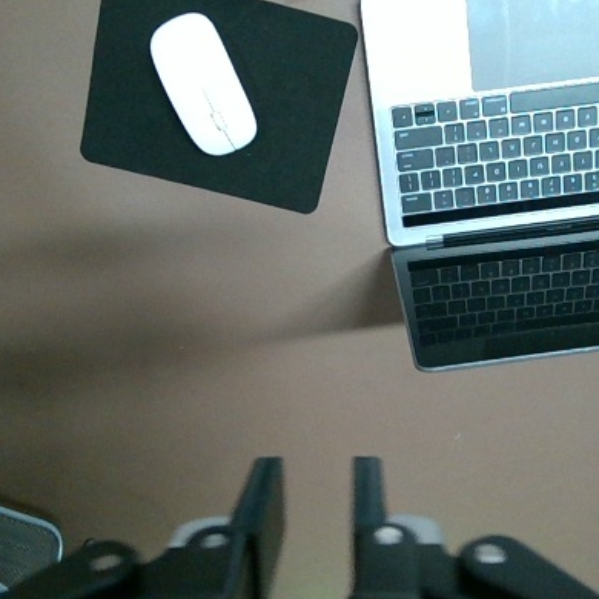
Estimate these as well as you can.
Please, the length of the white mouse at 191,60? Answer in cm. About 11.0cm
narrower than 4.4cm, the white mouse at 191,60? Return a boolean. False
